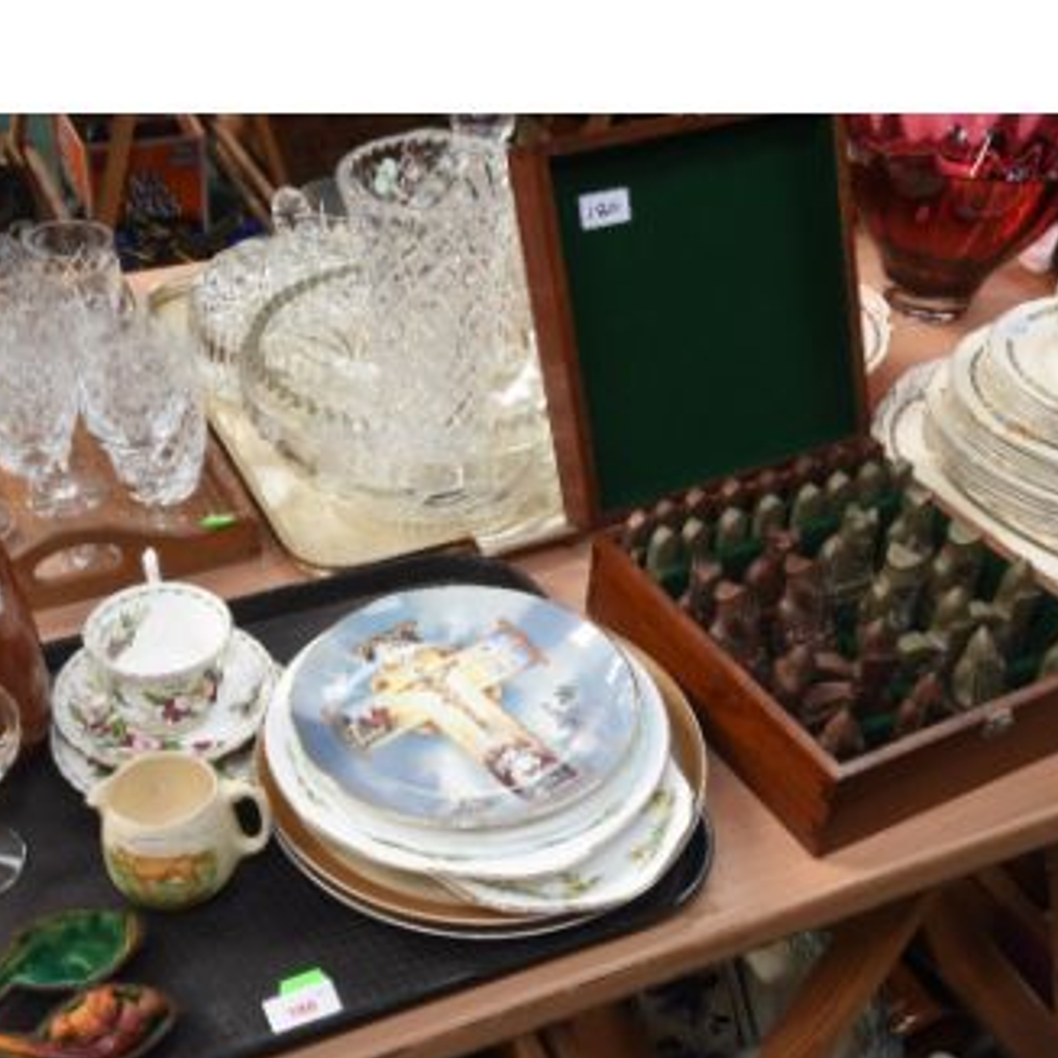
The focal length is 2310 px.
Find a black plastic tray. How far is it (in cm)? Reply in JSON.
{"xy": [221, 926], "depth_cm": 126.6}
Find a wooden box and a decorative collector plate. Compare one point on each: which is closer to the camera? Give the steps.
Wooden box: at (719, 396), depth ≈ 153.7 cm
Decorative collector plate: at (464, 706), depth ≈ 132.1 cm
Comparison: 132.1 < 153.7
Closer: decorative collector plate
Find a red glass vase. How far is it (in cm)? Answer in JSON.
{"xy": [962, 195], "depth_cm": 171.9}
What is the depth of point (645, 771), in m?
1.296
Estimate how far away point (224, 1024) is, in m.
1.217
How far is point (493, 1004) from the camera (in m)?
1.233
